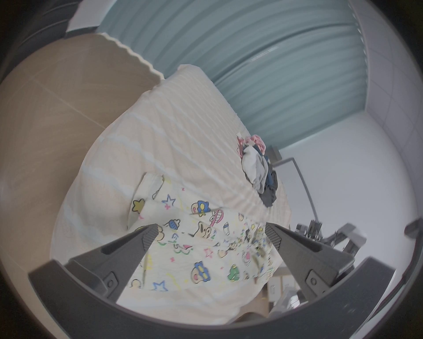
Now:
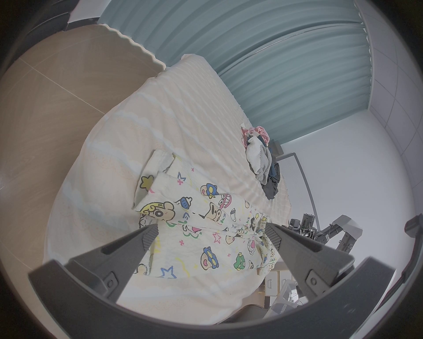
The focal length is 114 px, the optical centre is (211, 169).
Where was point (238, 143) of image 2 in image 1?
[233, 154]
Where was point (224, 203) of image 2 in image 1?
[215, 219]
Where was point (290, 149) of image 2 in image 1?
[289, 154]
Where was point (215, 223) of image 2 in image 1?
[205, 240]
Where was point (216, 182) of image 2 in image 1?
[208, 198]
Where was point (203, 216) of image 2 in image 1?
[193, 234]
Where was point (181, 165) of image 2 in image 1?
[171, 187]
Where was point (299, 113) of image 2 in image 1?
[295, 118]
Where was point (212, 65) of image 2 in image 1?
[209, 74]
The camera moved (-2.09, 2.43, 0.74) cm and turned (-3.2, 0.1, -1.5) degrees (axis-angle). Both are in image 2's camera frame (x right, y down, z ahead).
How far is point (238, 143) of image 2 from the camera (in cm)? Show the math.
Match in image 1: (233, 154)
Lens distortion: small
With the camera's turn undone = (233, 154) rotated by (3.2, -0.1, 1.5) degrees = (233, 148)
Disparity in x = 233 - 238 = -5 px, too small to triangulate
Depth by eye ≈ 55.2 cm
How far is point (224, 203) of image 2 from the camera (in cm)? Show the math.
Match in image 1: (215, 219)
Lens distortion: small
With the camera's turn undone = (215, 219) rotated by (3.2, -0.1, 1.5) degrees = (214, 212)
Disparity in x = 214 - 224 = -10 px
Pixels from centre = 214 - 211 = 3 px
Depth = (focal length · move right - pixels from centre · move ahead) / disparity = (114 · (-2.09) - 3 · 0.74) / (-10) = (-238.26 - 2.22) / (-10) = -240.48 / (-10) = 24.0 cm
